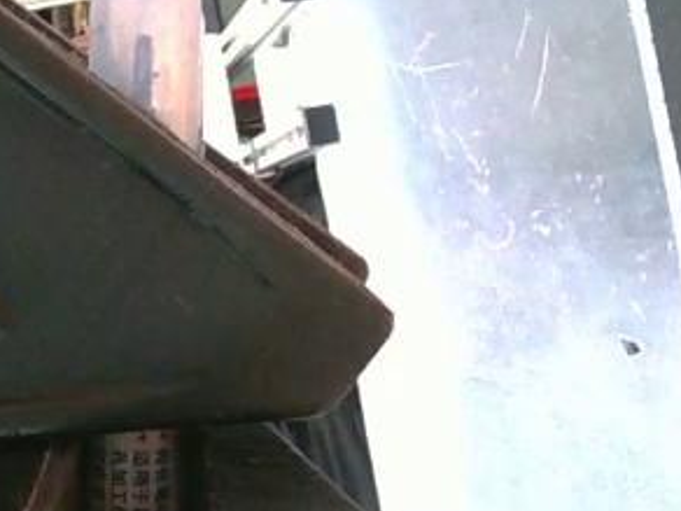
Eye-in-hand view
(1) the depth at point (3, 68)?
a. 0.291 m
b. 0.048 m
c. 0.087 m
d. 0.159 m
Solution: c
(2) How far does the camera sit from point (131, 409)?
a. 0.044 m
b. 0.094 m
c. 0.204 m
d. 0.020 m
Solution: b
(3) In this picture, how far from the camera is point (318, 505)?
a. 0.160 m
b. 0.112 m
c. 0.230 m
d. 0.078 m
Solution: d
(4) In this picture, how far from the camera is point (78, 106)?
a. 0.089 m
b. 0.194 m
c. 0.131 m
Solution: a
(5) Please report the distance between the lens and point (171, 92).
a. 0.072 m
b. 0.103 m
c. 0.149 m
Solution: b
